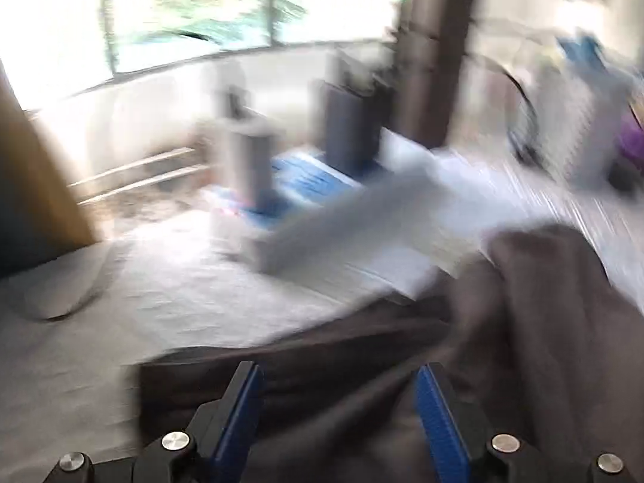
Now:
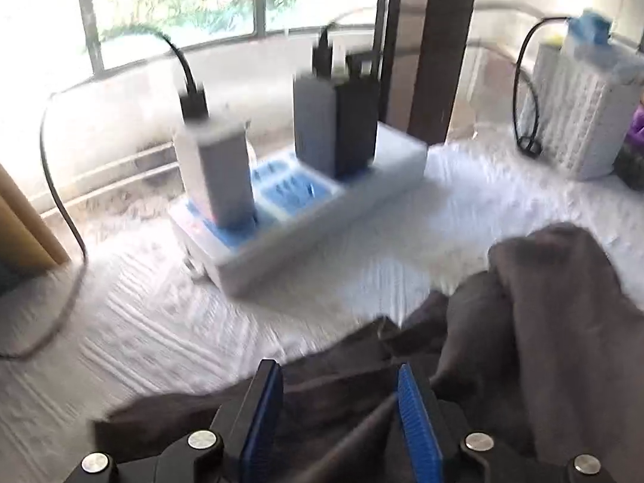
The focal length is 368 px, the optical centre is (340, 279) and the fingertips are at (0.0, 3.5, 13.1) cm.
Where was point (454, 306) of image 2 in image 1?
[457, 288]
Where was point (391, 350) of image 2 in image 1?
[400, 318]
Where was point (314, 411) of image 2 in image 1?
[322, 368]
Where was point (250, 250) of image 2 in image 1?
[280, 231]
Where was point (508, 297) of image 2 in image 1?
[505, 283]
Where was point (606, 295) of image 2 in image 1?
[595, 286]
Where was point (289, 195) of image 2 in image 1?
[310, 187]
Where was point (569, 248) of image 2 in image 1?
[561, 244]
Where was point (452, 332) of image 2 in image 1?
[455, 310]
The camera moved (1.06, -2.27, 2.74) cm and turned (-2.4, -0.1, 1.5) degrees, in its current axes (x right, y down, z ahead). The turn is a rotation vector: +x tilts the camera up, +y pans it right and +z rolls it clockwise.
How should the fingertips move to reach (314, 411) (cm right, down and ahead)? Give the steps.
Match in image 1: (322, 368)
Lens distortion: too large to triangulate
Depth by eye: about 14.3 cm
Right of the camera: about -1.0 cm
Down from the camera: about 5.4 cm
From the fingertips = (right, down, depth) - fingertips = (-1.0, 5.4, 14.3) - (0.0, 3.5, 13.1) = (-1.0, 1.9, 1.2) cm
Would the fingertips close on that exact spot? no
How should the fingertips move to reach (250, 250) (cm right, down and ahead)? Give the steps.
Match in image 1: (280, 231)
Lens distortion: small
With the camera's turn undone = (280, 231) rotated by (2.4, 0.1, -1.5) degrees = (279, 217)
Disparity in y = 217 - 250 = -33 px
Pixels from centre = 217 - 279 = -62 px
Depth = (focal length * move down - pixels from centre * move ahead) / disparity = (368 * (-2.27) - (-62) * 2.74) / (-33) = (-835.36 - (-169.88)) / (-33) = -665.48 / (-33) = 20.2 cm
Right of the camera = (x - centre x) * depth / focal length = (250 - 340) * 20.2 / 368 = -4.9 cm
Down from the camera = (y - centre y) * depth / focal length = (250 - 279) * 20.2 / 368 = -1.6 cm
From the fingertips = (right, down, depth) - fingertips = (-4.9, -1.6, 20.2) - (0.0, 3.5, 13.1) = (-4.9, -5.1, 7.1) cm
Would the fingertips close on that exact spot? no
